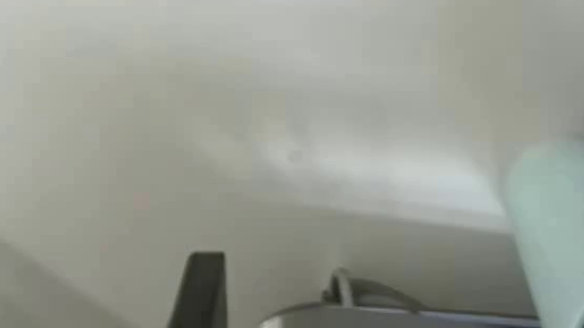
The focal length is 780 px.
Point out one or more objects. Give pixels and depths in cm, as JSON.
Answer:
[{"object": "cup", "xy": [577, 226], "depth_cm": 28.1}]

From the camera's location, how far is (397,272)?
39.5 cm

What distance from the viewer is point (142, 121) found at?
35.3cm

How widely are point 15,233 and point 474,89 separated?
0.23 meters

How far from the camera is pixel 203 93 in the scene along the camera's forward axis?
1.148 feet

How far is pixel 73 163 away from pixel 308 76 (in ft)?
0.38

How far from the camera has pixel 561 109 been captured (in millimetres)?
362

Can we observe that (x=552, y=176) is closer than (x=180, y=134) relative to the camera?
Yes

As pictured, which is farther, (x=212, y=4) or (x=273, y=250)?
(x=273, y=250)

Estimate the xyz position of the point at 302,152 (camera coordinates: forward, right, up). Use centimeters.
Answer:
(36.4, 0.5, 0.5)

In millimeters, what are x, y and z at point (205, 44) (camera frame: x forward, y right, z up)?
(341, -38, 52)

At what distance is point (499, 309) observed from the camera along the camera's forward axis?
40.9 cm

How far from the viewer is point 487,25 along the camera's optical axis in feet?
1.13

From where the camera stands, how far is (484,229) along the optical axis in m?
0.39

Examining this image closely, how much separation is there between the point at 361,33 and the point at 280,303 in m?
0.14

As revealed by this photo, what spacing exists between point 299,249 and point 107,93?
12.0 cm

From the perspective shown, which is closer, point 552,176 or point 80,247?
point 552,176

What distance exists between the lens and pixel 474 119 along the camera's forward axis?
36.2 centimetres
